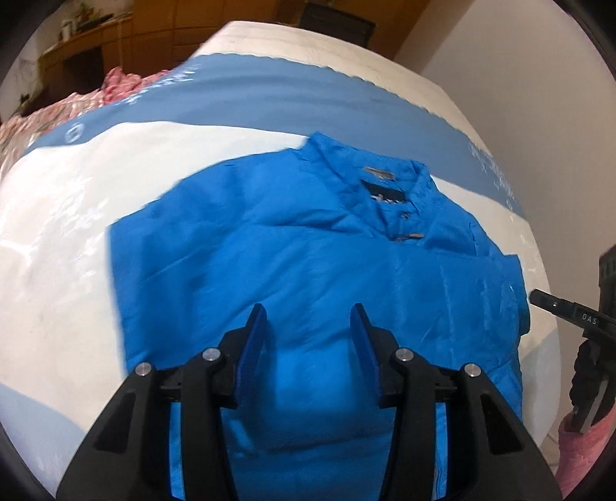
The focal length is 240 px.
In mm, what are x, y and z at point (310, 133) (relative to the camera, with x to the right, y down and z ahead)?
(2, -169, 300)

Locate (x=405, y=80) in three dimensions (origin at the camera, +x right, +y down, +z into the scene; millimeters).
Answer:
(348, -628, 630)

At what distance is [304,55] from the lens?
443 millimetres

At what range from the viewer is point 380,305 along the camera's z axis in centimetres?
16.4

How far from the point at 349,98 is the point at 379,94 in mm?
139

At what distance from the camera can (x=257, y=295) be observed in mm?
152

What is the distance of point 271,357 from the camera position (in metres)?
0.136

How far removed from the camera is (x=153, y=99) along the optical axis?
24.1 centimetres

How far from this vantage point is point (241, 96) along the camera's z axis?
11.54 inches

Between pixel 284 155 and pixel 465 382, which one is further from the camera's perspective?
pixel 284 155

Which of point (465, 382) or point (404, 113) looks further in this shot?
point (404, 113)

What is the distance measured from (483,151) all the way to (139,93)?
3.127 ft

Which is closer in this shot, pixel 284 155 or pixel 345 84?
pixel 284 155

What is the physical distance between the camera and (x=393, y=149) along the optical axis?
0.356m

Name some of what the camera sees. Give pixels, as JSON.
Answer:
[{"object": "white wall", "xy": [519, 57]}, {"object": "white sheet", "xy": [69, 238]}, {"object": "blue band", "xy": [269, 96]}, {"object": "bright blue collared shirt", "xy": [308, 246]}]

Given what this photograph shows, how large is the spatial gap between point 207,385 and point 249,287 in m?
0.093

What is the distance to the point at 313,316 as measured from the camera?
0.151 meters

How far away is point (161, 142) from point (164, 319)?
0.713ft
